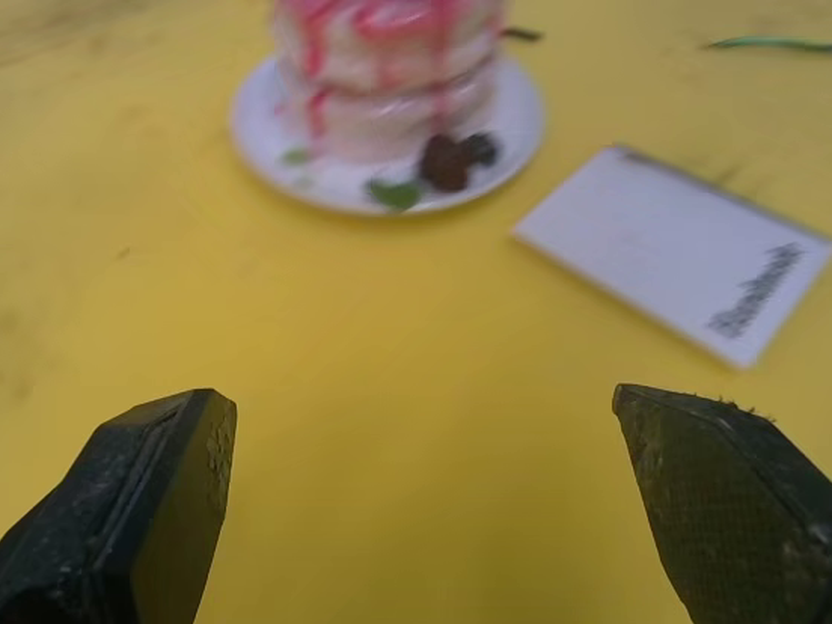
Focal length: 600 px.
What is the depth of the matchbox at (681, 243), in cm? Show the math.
Actual span ≈ 8.5 cm
Opposite edges: (570, 178), (793, 309)
Span in the image = √((793 - 570)² + (309 - 178)²) = 259 px
Depth = focal length · actual span / span in the image = 600 · 8.5 / 259 = 19.7 cm
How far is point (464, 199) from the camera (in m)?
0.204
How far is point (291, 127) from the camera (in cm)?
21.1
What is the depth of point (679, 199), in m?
0.210
